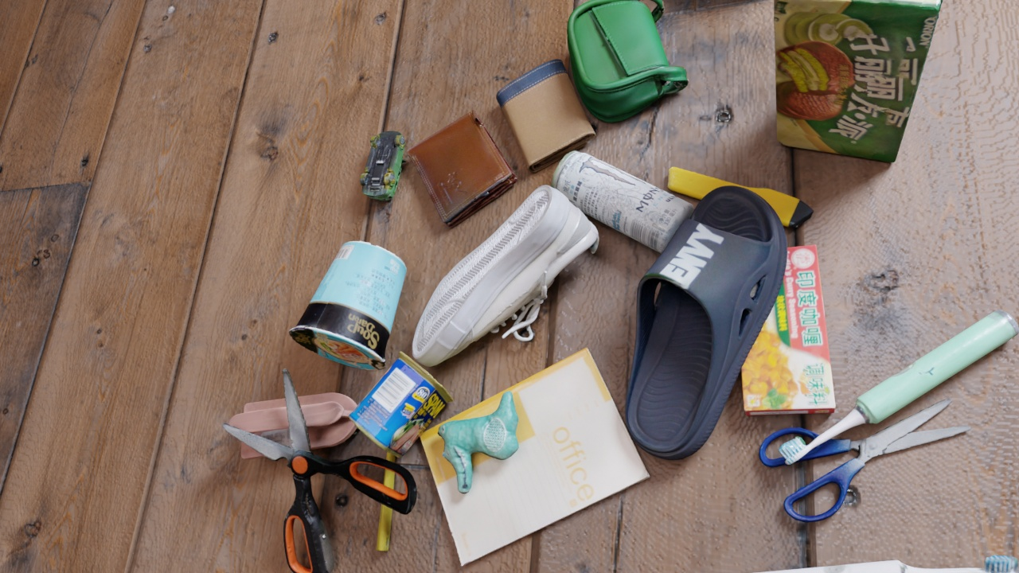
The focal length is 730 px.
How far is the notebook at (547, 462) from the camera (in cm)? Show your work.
Edge pixels: (439, 498), (619, 413)
Real size across the line of sight ≈ 20.0 cm
Apparent size = √((619 - 439)² + (498 - 413)²) = 199 px
Depth = focal length · real size / apparent size = 730 · 20.0 / 199 = 73.4 cm
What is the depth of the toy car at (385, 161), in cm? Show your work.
Edge pixels: (394, 131), (374, 199)
Real size across the line of sight ≈ 8.9 cm
Apparent size = √((394 - 374)² + (199 - 131)²) = 71 px
Depth = focal length · real size / apparent size = 730 · 8.9 / 71 = 91.5 cm
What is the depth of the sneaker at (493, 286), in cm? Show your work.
Edge pixels: (420, 364), (581, 211)
Real size across the line of sight ≈ 23.6 cm
Apparent size = √((581 - 420)² + (364 - 211)²) = 222 px
Depth = focal length · real size / apparent size = 730 · 23.6 / 222 = 77.6 cm
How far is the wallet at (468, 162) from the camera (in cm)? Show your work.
Edge pixels: (439, 130), (485, 205)
Real size across the line of sight ≈ 10.5 cm
Apparent size = √((485 - 439)² + (205 - 130)²) = 88 px
Depth = focal length · real size / apparent size = 730 · 10.5 / 88 = 87.1 cm
